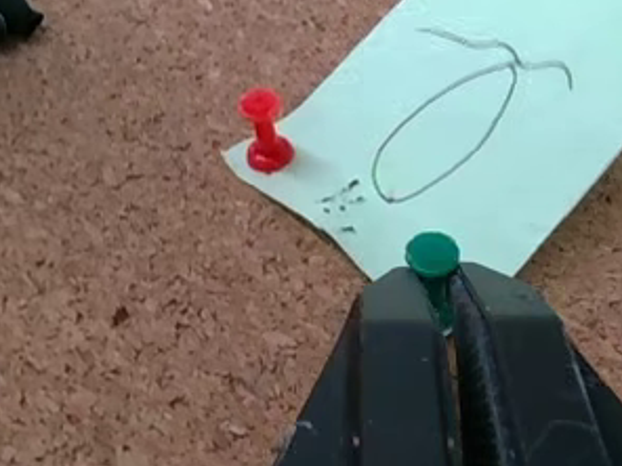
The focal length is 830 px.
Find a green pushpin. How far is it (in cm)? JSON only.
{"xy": [431, 257], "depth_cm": 10.4}
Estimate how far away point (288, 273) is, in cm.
11.8
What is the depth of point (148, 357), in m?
0.109
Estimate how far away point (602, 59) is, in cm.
12.5
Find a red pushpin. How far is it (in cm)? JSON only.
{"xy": [270, 156], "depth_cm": 13.3}
